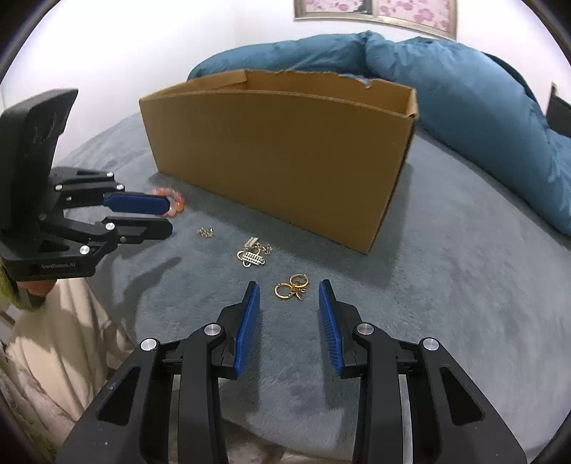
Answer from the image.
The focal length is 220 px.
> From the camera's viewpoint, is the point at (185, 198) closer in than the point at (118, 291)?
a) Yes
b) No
b
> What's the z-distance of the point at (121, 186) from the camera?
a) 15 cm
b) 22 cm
a
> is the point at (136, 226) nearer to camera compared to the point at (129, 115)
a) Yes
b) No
a
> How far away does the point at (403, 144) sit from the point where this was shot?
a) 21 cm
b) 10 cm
b
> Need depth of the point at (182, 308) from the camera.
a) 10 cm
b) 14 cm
b
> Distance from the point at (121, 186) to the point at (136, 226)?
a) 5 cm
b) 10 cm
a
